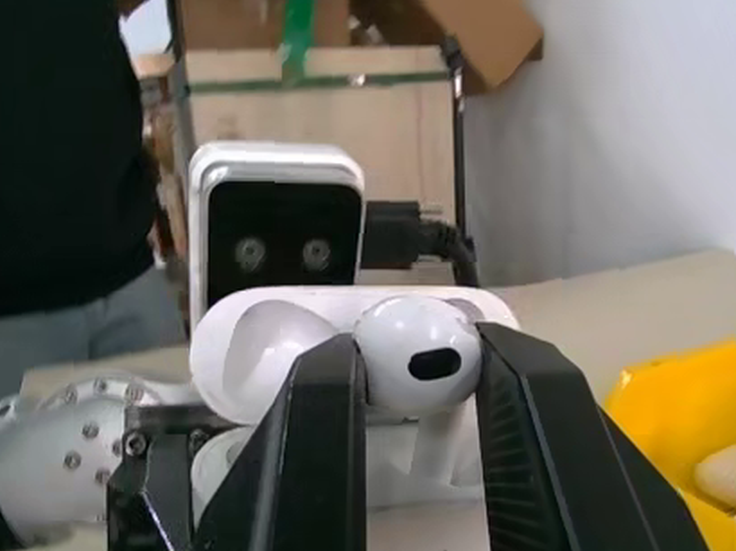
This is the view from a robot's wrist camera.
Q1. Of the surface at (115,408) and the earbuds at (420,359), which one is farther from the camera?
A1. surface at (115,408)

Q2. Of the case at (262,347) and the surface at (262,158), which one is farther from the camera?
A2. surface at (262,158)

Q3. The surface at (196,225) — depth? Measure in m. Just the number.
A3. 0.190

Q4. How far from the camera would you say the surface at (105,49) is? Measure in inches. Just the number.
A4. 34.9

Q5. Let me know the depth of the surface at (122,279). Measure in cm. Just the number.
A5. 93.6

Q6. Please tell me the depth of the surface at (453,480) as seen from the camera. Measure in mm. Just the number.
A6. 108

